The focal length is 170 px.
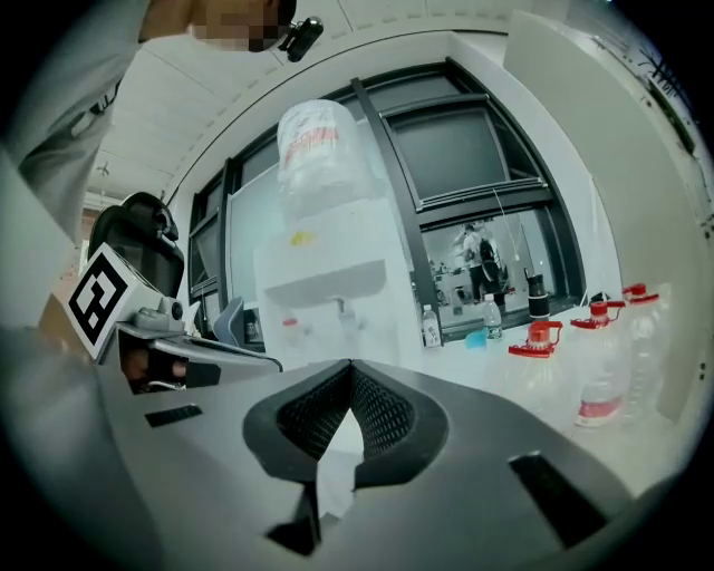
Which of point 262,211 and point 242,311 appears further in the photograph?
point 262,211

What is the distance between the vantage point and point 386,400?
66 millimetres

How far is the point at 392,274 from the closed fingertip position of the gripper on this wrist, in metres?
0.149

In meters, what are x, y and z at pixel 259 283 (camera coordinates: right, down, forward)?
(-0.192, 0.007, 0.316)

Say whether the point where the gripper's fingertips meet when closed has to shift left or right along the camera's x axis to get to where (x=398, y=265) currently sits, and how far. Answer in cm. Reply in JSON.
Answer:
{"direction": "right", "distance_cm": 6.9}

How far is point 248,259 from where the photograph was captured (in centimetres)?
135.0

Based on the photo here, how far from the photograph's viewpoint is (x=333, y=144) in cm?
33.5

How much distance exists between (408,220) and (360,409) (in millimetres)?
881

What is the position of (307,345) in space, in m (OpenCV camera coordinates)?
(-0.090, 0.126, 0.308)

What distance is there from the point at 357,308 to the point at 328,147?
0.369 metres

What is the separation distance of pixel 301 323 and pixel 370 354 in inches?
5.68

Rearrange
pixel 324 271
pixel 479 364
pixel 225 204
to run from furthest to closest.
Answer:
pixel 225 204
pixel 479 364
pixel 324 271

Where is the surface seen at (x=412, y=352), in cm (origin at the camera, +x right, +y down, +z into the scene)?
(8.1, 10.1, 21.7)

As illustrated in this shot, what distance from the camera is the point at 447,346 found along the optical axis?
2.307ft

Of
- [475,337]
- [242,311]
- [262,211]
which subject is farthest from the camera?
[262,211]

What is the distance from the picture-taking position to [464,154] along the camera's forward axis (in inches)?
33.78

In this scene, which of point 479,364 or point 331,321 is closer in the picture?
point 331,321

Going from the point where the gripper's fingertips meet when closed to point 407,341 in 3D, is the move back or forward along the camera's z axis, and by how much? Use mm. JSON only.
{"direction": "forward", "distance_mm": 113}

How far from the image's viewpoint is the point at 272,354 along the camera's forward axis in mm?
308

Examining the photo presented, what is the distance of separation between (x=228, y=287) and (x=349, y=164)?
165.1 centimetres

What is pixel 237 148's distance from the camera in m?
1.437

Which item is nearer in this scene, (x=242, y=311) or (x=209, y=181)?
(x=242, y=311)

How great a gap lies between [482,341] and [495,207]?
0.677 meters

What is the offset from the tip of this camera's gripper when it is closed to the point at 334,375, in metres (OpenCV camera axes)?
(-0.004, -0.002, -0.023)

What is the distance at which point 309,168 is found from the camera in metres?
0.342

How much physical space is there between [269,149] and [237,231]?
3.153ft

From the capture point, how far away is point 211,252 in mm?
1652
